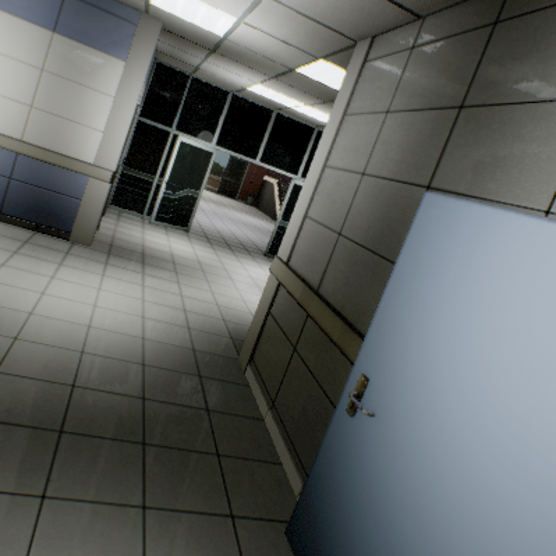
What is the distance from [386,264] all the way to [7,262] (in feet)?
13.4

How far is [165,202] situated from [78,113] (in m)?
3.68

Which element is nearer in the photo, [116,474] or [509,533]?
[509,533]

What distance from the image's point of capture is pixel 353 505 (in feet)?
7.32

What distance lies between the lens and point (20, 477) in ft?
7.68

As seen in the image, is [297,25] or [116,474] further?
[297,25]

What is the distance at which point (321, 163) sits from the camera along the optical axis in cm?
400

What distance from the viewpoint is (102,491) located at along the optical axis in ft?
8.09

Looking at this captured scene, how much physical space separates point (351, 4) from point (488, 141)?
178cm

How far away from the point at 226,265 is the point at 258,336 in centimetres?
419

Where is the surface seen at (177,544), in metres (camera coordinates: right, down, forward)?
(-0.50, 1.30, 2.35)

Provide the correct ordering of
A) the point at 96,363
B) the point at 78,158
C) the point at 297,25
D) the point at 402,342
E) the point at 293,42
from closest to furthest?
the point at 402,342 < the point at 96,363 < the point at 297,25 < the point at 293,42 < the point at 78,158

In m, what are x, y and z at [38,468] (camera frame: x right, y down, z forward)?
(-1.26, 0.99, 2.43)

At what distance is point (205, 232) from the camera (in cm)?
1090

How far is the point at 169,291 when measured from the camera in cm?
578

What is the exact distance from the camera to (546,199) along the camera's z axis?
73.3 inches

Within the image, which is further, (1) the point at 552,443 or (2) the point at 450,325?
(2) the point at 450,325

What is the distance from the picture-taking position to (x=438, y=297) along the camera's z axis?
6.65 feet

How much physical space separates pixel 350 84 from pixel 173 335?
117 inches

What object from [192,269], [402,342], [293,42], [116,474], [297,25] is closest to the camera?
[402,342]

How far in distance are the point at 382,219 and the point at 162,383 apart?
216 centimetres

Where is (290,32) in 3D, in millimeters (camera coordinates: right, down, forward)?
(126, -2525, 4322)

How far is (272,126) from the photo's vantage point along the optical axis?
32.2 ft
